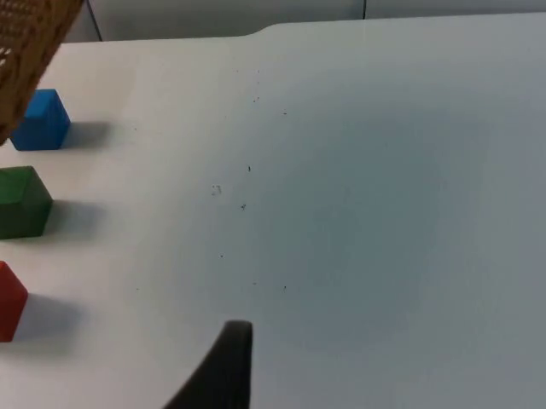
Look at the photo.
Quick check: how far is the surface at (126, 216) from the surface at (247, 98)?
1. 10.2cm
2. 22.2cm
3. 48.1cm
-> 2. 22.2cm
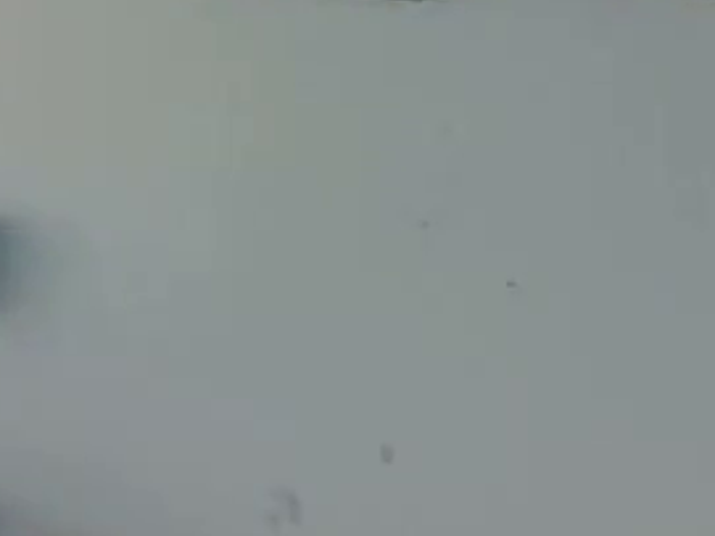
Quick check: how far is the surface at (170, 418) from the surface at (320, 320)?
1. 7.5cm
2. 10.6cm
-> 1. 7.5cm
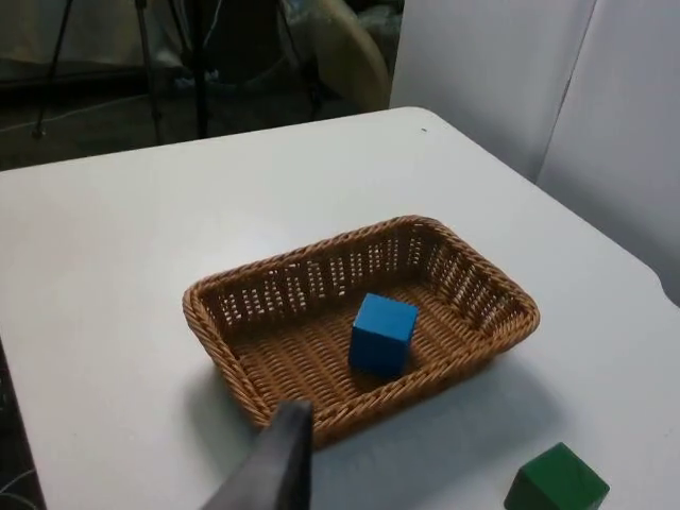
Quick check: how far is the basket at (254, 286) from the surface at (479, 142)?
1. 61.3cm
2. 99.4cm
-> 1. 61.3cm
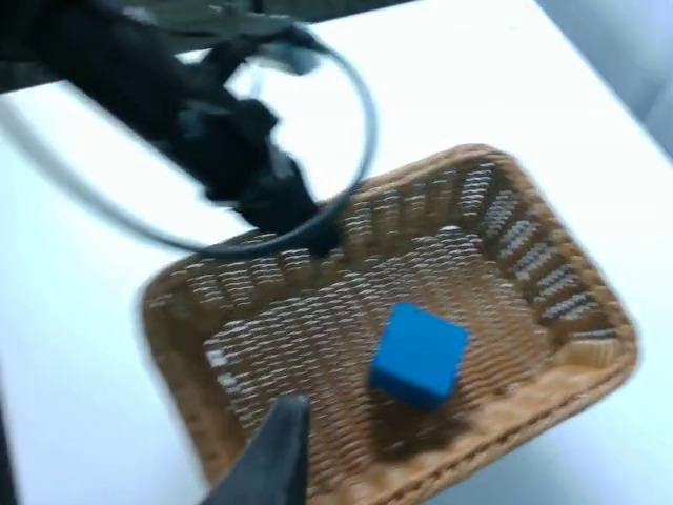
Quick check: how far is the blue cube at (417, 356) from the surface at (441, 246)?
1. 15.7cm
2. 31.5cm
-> 1. 15.7cm
